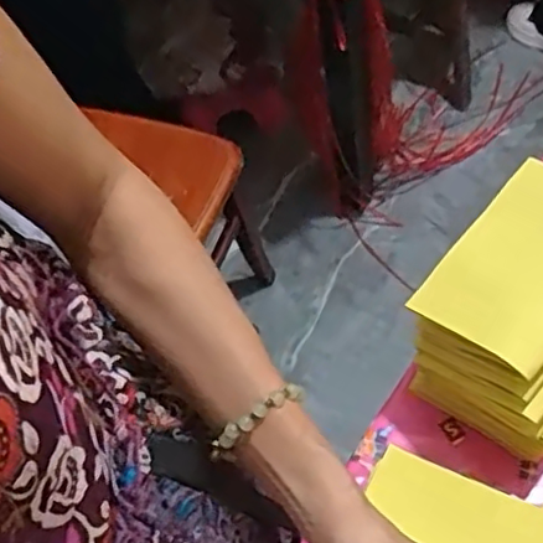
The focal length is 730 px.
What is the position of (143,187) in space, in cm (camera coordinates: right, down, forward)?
(-6.9, -4.5, 42.1)

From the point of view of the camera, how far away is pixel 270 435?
388 millimetres

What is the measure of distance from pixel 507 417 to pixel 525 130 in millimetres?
1229

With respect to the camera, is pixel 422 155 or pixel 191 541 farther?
pixel 422 155

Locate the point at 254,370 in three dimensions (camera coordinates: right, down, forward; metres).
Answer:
(-0.009, 0.053, 0.394)

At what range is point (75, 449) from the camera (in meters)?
0.279

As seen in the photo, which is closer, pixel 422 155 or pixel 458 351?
pixel 458 351

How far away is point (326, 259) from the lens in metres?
1.574

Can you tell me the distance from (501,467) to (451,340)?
0.142m

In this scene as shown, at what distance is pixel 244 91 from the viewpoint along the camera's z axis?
1.652 m

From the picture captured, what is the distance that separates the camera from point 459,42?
163.4 centimetres

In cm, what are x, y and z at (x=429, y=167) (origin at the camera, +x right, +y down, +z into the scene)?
(34.7, -22.5, 161.6)

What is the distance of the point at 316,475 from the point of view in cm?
38.2

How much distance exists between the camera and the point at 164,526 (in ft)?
1.297

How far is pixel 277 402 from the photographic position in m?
0.390

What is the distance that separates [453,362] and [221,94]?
126.0 cm

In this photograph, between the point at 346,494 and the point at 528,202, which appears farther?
the point at 528,202

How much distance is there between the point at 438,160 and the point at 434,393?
1109 mm

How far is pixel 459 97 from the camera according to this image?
170.0cm

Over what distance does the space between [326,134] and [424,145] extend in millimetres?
250

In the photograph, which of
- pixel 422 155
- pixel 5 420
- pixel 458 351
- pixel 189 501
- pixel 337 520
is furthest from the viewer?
pixel 422 155

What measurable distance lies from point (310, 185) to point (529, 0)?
2.397ft

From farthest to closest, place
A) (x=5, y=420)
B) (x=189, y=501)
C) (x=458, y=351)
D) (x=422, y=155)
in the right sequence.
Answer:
(x=422, y=155) > (x=458, y=351) > (x=189, y=501) > (x=5, y=420)
